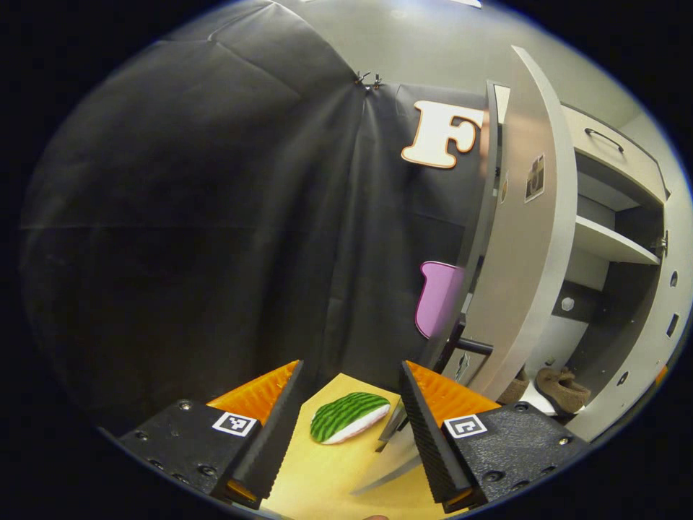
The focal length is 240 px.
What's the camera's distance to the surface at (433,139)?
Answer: 0.646 metres.
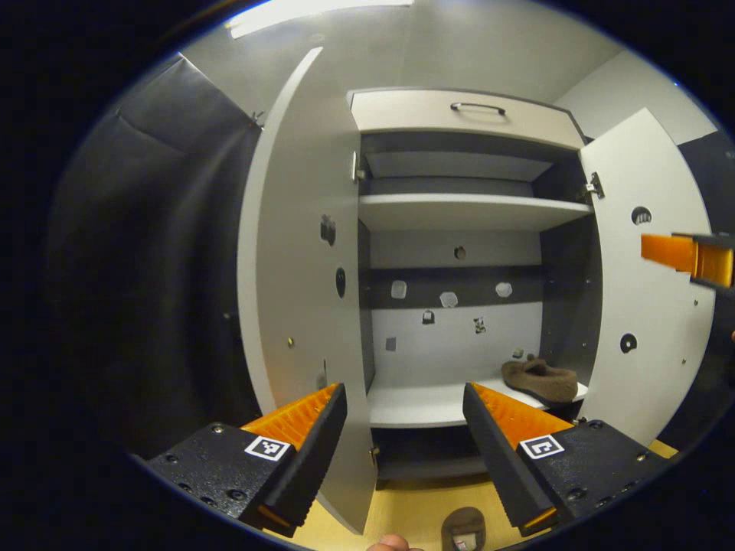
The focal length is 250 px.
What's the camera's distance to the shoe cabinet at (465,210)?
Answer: 0.430 metres.
